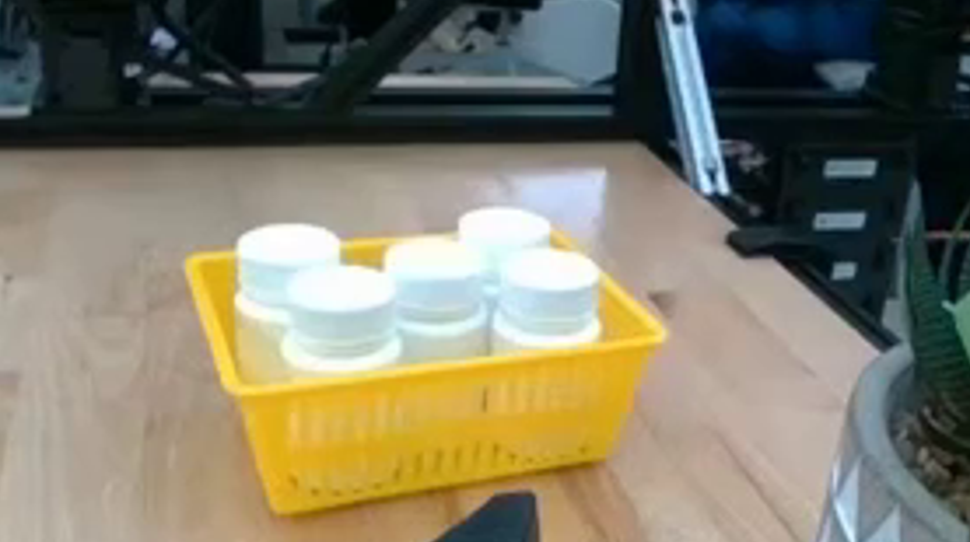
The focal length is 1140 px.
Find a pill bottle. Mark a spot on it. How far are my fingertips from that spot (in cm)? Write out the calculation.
Where the fingertips would meet: at (748, 525), depth ≈ 11.0 cm
Pill bottle: at (341, 337), depth ≈ 36.6 cm
Forward = object depth - fingertip depth = 36.6 - 11.0 = 25.6 cm
Right of the fingertips ≈ -10.7 cm
Down from the fingertips ≈ -1.6 cm
Straight-line distance = sqrt(forward^2 + right^2 + down^2) = sqrt(25.6^2 + (-10.7)^2 + (-1.6)^2) = 27.8 cm
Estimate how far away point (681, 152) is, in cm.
70.4
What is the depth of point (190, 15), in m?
0.678
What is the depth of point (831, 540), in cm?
22.4
